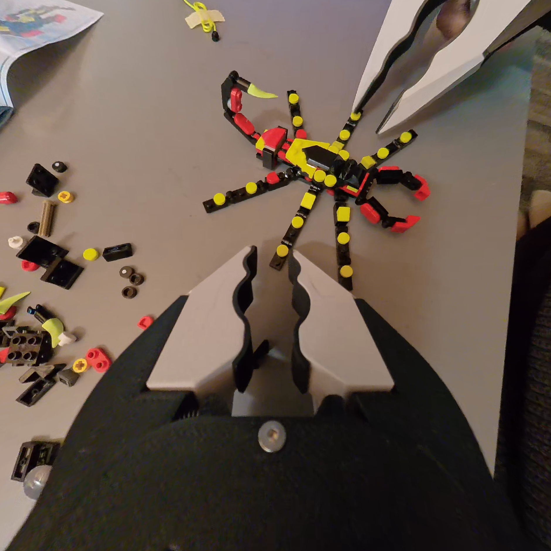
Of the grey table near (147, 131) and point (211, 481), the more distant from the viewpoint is the grey table near (147, 131).
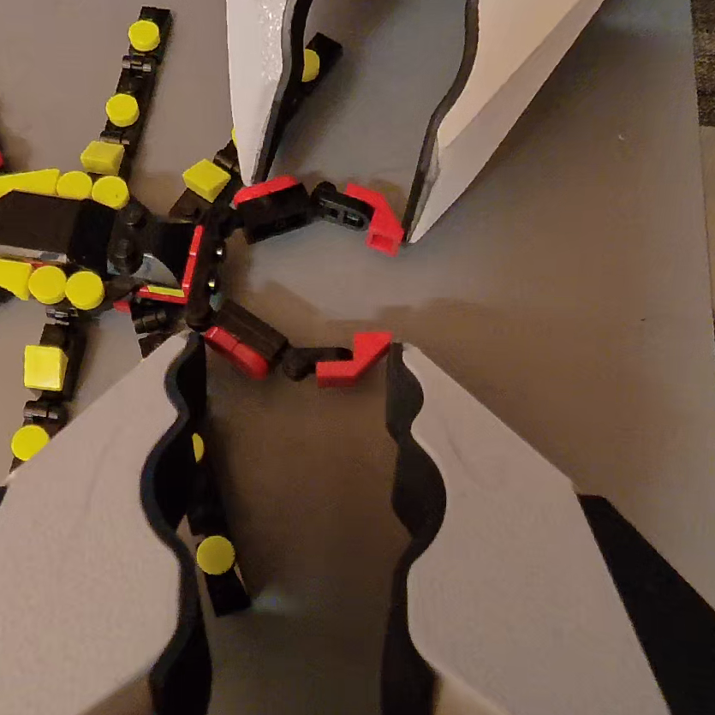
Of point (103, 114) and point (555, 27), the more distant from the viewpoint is point (103, 114).
